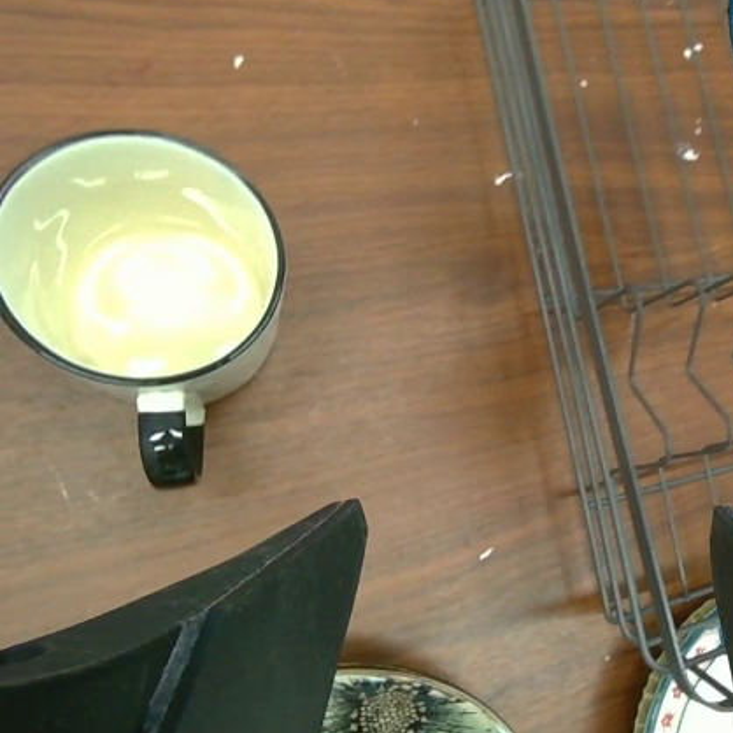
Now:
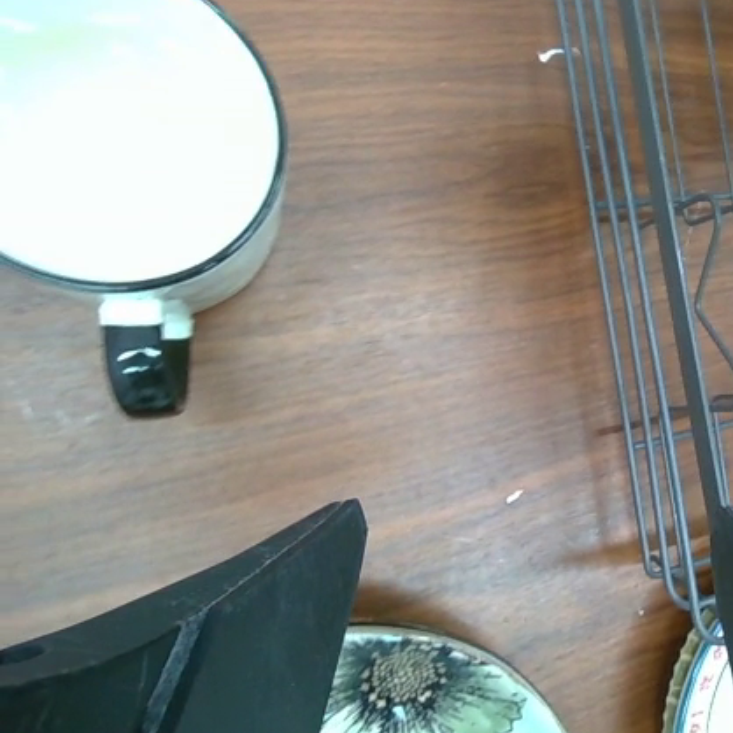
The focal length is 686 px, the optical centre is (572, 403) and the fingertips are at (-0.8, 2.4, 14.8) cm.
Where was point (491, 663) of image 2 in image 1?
[466, 701]
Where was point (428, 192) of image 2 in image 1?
[403, 294]
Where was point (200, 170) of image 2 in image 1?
[217, 288]
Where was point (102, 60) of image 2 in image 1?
[140, 209]
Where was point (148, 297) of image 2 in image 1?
[174, 389]
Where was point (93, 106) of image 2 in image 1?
[133, 244]
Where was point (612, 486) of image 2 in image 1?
[574, 543]
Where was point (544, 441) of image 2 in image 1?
[511, 503]
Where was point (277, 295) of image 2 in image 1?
[276, 386]
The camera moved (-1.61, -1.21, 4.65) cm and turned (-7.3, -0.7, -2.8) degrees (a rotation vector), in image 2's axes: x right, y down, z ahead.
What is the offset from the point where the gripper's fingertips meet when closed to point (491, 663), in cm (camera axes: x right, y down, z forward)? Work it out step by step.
Match in image 1: (466, 701)
Lens distortion: small
Without the rotation = (466, 701) rotated by (7.3, 0.7, 2.8) degrees = (467, 597)
Disparity in y = 597 − 663 = -66 px
Pixels from centre = 597 − 403 = 194 px
Depth = (focal length × move down − pixels from centre × move ahead) / disparity = (686 × (-1.21) − 194 × 4.65) / (-66) = (-830.06 − 902.1) / (-66) = -1732.16 / (-66) = 26.2 cm
Right of the camera = (x − centre x) × depth / focal length = (491 − 572) × 26.2 / 686 = -3.1 cm
Down from the camera = (y − centre y) × depth / focal length = (663 − 403) × 26.2 / 686 = 9.9 cm
From the fingertips = (right, down, depth) − fingertips = (-3.1, 9.9, 26.2) − (-0.8, 2.4, 14.8) = (-2.3, 7.5, 11.4) cm
Between the fingers? no
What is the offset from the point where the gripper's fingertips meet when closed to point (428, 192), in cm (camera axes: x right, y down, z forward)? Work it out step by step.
Match in image 1: (403, 294)
Lens distortion: small
Without the rotation = (403, 294) rotated by (7.3, 0.7, 2.8) degrees = (415, 194)
Disparity in x = 415 − 428 = -13 px
Pixels from centre = 415 − 572 = -157 px
Depth = (focal length × move right − pixels from centre × move ahead) / disparity = (686 × (-1.61) − (-157) × 4.65) / (-13) = (-1104.46 − (-730.05)) / (-13) = -374.41 / (-13) = 28.8 cm
Right of the camera = (x − centre x) × depth / focal length = (428 − 572) × 28.8 / 686 = -6.0 cm
Down from the camera = (y − centre y) × depth / focal length = (192 − 403) × 28.8 / 686 = -8.9 cm
From the fingertips = (right, down, depth) − fingertips = (-6.0, -8.9, 28.8) − (-0.8, 2.4, 14.8) = (-5.2, -11.3, 14.0) cm
Between the fingers? no
